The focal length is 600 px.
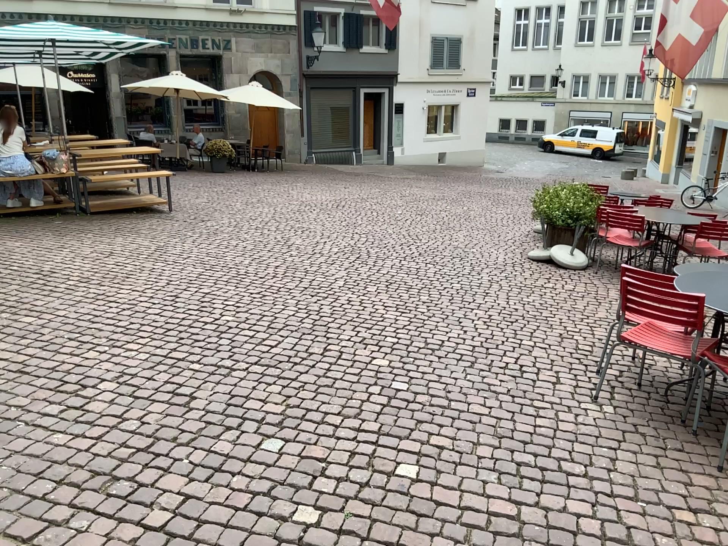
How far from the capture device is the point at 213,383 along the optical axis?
10.7ft

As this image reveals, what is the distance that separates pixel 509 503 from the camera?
7.89 ft

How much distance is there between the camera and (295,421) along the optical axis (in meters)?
2.93

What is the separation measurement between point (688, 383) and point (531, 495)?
5.83 feet

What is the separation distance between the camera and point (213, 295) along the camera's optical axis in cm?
475

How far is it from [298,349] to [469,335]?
1234 mm

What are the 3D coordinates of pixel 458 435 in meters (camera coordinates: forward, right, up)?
(2.90, 0.48, -0.78)

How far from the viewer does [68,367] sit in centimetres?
334

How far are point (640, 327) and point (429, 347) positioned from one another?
4.25ft

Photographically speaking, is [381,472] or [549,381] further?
[549,381]

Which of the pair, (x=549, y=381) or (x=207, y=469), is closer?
(x=207, y=469)

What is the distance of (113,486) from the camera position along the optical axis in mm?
2342

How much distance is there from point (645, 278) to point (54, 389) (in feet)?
10.4

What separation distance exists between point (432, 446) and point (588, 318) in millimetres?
2583

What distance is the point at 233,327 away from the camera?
4.11m

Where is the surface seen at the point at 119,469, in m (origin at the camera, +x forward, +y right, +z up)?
(2.45, -0.97, -0.79)

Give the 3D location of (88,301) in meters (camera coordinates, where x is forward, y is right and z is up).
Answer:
(4.43, -1.98, -0.21)

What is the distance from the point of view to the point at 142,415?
2.88 meters

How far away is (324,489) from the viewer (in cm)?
241

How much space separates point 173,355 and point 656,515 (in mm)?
2609
